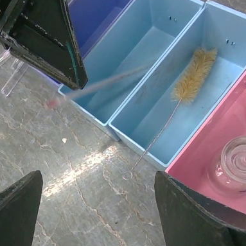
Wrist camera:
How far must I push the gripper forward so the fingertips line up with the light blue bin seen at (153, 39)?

About 25.3 centimetres

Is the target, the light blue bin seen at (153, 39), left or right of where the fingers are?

Right

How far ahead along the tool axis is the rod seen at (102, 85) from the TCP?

About 20.5 centimetres

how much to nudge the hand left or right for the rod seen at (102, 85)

0.5 centimetres right

